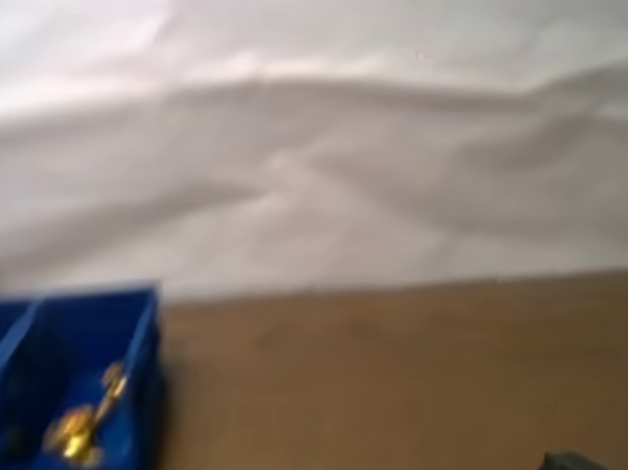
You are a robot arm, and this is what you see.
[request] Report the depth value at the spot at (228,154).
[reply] About 0.58 metres
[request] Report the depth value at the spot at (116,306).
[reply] About 0.50 metres
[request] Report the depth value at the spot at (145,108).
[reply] About 0.56 metres
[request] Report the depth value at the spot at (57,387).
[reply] About 0.48 metres
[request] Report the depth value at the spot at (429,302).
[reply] About 0.64 metres
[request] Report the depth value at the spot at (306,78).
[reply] About 0.57 metres
